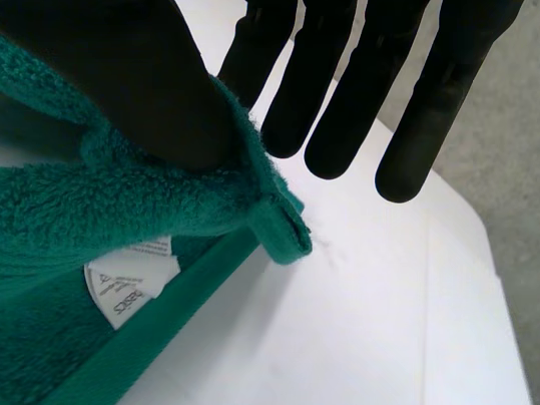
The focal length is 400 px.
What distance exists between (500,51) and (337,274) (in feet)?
1.461

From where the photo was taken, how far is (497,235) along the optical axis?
64.7 cm

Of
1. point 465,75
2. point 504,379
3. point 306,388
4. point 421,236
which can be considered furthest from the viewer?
point 421,236

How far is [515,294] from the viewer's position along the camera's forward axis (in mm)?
683

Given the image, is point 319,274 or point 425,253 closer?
point 319,274

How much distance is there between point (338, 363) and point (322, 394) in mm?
25

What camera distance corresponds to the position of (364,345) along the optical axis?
25.7cm

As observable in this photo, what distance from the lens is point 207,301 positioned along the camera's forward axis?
20.7cm

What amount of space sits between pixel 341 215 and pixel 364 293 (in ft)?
0.256

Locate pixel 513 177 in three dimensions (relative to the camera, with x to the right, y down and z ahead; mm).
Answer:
(375, -38, 597)

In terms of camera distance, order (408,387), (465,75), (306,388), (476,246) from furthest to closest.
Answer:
(476,246) → (408,387) → (306,388) → (465,75)

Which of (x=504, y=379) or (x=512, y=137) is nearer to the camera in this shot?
(x=504, y=379)

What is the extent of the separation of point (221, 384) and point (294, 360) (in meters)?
0.048

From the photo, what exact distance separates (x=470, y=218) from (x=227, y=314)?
500mm

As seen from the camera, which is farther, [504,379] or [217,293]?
[504,379]

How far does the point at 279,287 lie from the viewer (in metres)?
0.244

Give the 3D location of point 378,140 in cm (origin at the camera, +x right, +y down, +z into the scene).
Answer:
(15.2, -8.7, 55.0)

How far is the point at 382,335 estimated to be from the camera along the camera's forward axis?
275 millimetres

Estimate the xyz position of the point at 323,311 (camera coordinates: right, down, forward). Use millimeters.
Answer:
(34, 69, 254)

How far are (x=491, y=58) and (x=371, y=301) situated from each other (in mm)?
435

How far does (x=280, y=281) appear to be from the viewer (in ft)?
0.814

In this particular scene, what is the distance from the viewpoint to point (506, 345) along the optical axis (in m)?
0.381

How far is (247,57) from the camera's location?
0.436ft
